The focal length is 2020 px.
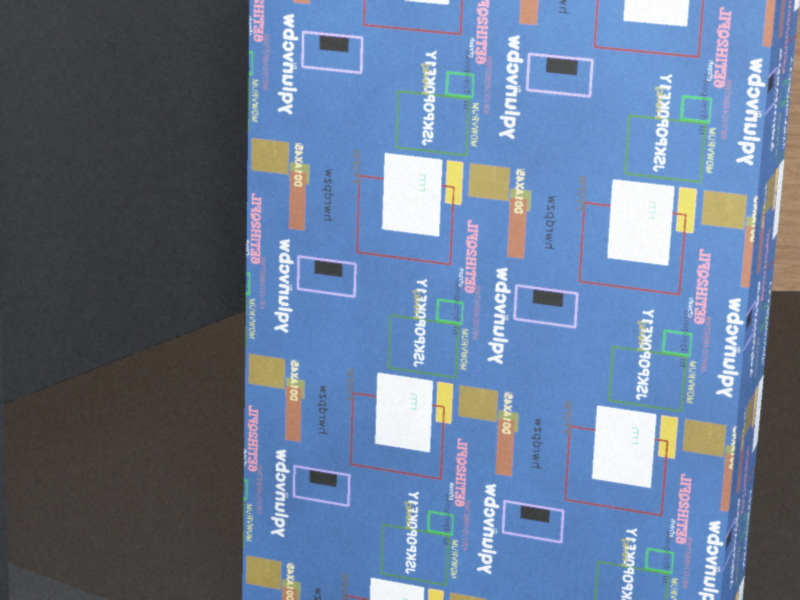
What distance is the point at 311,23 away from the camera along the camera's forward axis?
0.708 m

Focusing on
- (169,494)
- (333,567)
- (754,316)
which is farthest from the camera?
(169,494)

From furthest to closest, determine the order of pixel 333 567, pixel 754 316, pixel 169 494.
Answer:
pixel 169 494 → pixel 333 567 → pixel 754 316

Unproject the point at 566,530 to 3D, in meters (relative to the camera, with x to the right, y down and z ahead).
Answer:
(0.060, 0.083, 0.730)

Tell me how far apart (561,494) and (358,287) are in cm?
10.4

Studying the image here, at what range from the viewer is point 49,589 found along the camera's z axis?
850 millimetres

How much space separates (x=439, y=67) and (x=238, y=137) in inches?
7.21

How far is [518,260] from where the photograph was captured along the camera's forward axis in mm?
707

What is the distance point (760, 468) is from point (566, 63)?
16.06 inches

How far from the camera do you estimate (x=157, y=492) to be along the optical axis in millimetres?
976

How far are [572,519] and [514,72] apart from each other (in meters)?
0.163

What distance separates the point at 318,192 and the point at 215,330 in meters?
0.495

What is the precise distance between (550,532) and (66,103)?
243mm

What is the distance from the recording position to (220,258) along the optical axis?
86.6 centimetres

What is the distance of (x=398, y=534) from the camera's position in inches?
29.65

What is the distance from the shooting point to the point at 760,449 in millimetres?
1057

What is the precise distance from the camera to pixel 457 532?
745 mm

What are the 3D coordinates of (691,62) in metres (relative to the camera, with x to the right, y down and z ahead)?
(0.096, -0.078, 0.668)

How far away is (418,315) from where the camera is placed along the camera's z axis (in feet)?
2.380

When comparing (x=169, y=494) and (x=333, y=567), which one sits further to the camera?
(x=169, y=494)

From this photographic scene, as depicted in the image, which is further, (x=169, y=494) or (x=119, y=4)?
(x=169, y=494)

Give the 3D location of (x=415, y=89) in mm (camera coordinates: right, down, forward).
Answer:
(5, -73, 702)
